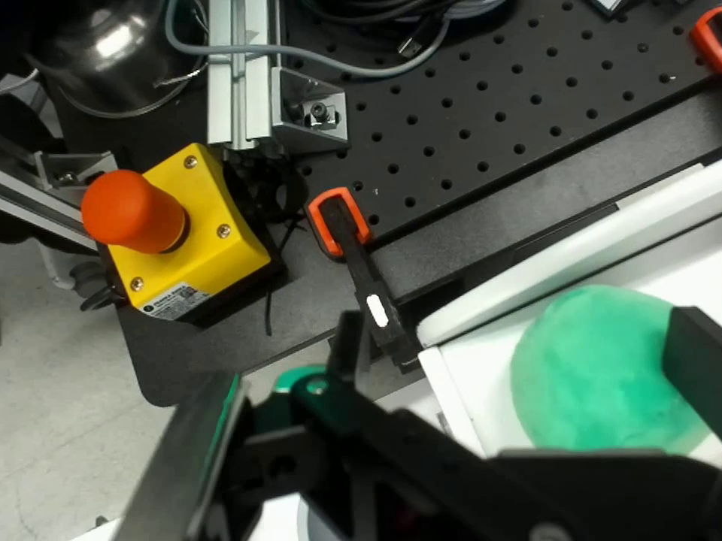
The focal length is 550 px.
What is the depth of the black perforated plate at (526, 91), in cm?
35.2
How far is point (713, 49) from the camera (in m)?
0.34
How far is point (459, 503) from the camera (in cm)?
7.7
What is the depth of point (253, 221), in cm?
34.6
